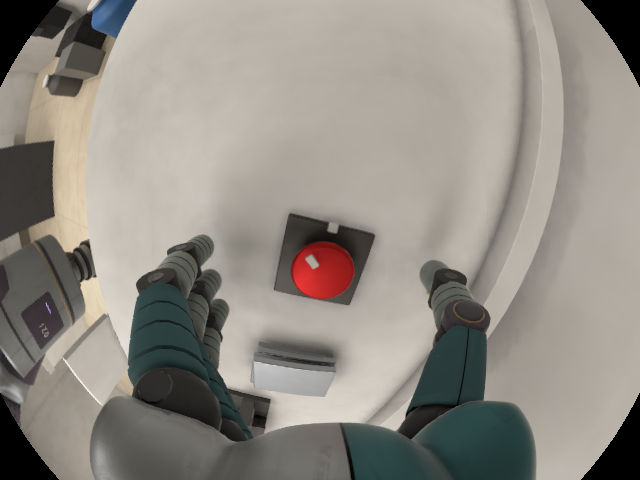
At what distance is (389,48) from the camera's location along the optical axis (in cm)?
15.2

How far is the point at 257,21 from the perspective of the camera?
0.14 metres

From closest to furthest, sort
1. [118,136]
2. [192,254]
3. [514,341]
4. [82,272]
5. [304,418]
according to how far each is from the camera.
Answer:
[192,254] → [118,136] → [514,341] → [304,418] → [82,272]

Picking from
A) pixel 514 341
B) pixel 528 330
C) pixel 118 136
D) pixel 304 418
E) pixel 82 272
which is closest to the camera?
pixel 118 136

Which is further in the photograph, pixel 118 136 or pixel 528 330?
pixel 528 330

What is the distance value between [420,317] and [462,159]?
8.40 inches

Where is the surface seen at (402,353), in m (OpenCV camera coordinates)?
(0.131, 0.181, 0.289)

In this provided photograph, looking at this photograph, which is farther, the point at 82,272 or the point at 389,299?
the point at 82,272

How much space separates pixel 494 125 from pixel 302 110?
0.771 ft

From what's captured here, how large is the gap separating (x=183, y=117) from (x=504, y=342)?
1.915 ft

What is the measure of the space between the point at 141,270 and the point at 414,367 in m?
0.47

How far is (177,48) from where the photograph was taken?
0.14 metres

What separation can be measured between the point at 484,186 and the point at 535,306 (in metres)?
0.23

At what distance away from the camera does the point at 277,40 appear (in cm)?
14.8

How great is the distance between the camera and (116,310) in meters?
0.26

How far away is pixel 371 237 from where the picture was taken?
0.22m

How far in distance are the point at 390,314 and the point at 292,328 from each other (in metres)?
0.13

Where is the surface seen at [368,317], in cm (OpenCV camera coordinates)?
(6.3, 10.0, 25.9)

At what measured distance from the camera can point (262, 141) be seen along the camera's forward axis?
0.614 feet

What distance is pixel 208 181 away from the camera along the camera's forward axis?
198 millimetres

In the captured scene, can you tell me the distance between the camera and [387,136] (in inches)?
7.36

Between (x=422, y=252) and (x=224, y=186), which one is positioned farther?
(x=422, y=252)

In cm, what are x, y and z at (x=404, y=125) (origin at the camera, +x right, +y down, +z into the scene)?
(8.5, -11.6, 18.3)
